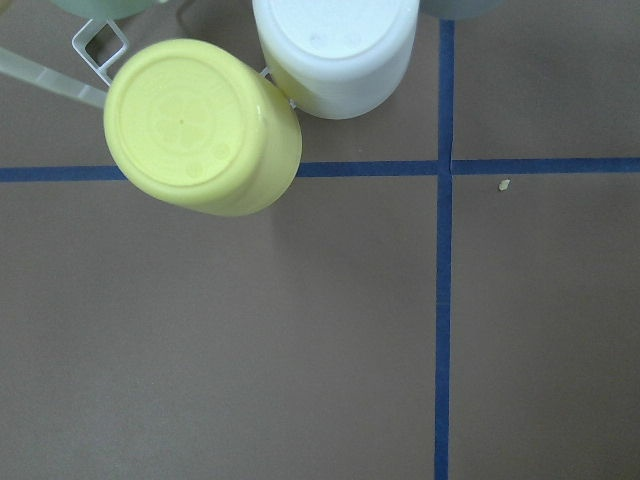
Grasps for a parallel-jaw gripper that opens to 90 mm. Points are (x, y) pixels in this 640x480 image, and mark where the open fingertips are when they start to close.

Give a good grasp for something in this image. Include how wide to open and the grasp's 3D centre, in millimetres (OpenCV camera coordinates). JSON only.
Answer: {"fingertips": [[171, 224], [251, 43]], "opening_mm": 80, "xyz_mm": [-45, -43, 189]}

